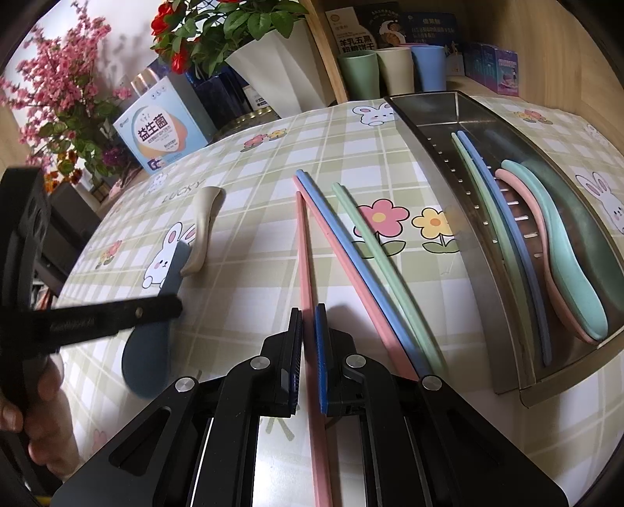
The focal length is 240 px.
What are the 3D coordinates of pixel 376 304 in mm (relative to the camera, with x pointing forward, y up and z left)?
(123, -24, -37)

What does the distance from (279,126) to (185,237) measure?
250 mm

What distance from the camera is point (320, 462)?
0.08 m

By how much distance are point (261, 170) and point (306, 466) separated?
279 mm

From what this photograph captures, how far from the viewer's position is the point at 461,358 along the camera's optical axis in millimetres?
91

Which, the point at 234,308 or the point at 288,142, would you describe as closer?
the point at 234,308

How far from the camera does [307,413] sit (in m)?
0.10

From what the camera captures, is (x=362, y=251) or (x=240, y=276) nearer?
(x=362, y=251)

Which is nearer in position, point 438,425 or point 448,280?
point 438,425

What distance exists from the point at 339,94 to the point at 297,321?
38.1 cm

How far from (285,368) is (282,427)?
50mm

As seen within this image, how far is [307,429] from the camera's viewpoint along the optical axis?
0.310ft

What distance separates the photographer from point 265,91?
36.3 cm

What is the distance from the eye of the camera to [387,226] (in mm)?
155

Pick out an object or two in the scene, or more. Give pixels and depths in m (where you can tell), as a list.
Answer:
- metal tray (440,164): 0.116 m
- blue chopstick (346,249): 0.151 m
- blue-and-white box (163,136): 0.512 m
- pink chopstick (303,242): 0.166 m
- teal spoon (573,268)
- white flower pot (281,74): 0.322 m

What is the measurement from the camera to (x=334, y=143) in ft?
0.83

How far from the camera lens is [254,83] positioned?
13.97 inches

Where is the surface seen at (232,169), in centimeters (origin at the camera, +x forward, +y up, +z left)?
(30.1, 12.2, 10.2)
